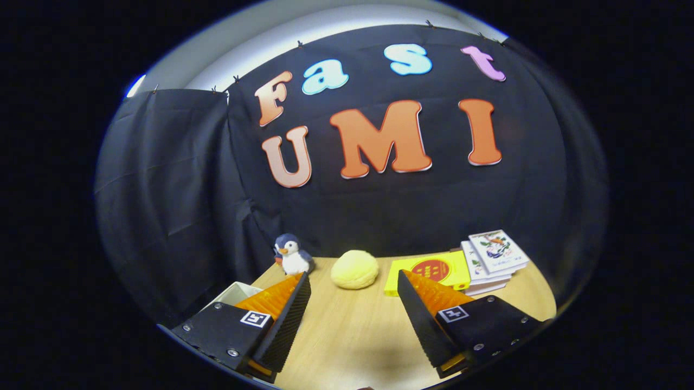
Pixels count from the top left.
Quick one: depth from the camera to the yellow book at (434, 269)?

19.3 in

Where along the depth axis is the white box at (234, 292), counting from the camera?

15.2 in

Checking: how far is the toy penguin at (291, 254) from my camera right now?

25.7 in

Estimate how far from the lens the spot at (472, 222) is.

23.7 in

